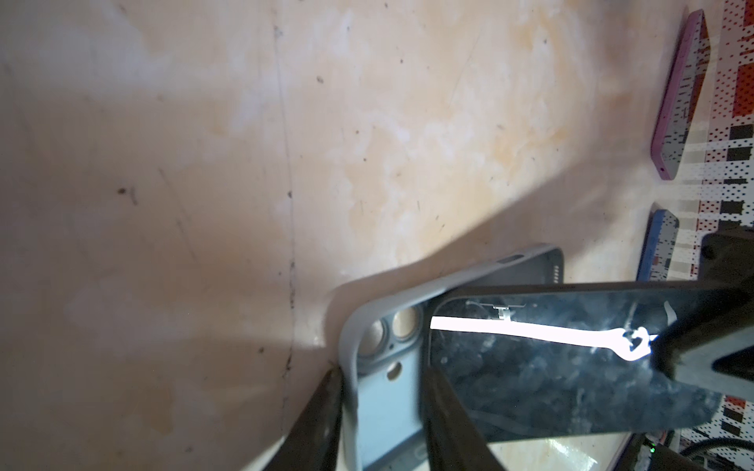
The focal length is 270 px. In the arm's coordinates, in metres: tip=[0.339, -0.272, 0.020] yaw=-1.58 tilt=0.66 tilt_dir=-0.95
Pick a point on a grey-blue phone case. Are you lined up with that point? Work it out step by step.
Grey-blue phone case: pixel (388, 407)
Spot straight below the gripper: (365, 370)
Offset right in the image ≈ 0.009 m
Offset up in the image ≈ -0.018 m
Image right, in the arm's axes = (cos(yaw), sin(yaw)) = (cos(-1.58), sin(-1.58)) = (-0.009, -1.000)
Image up, in the arm's axes = (-sin(yaw), cos(yaw)) = (1.000, -0.009)
Move = offset right · image right + offset up · image up = 0.009 · (-0.009, -1.000) + (-0.018) · (1.000, -0.009) = (-0.018, -0.009) m
New position = tip + move = (0.339, -0.272) + (-0.018, -0.009) = (0.321, -0.281) m
Distance to move = √((-0.018)² + (-0.009)²) = 0.02012 m
Lined up (within 0.02 m)? 0.02012 ≥ 0.02, so no
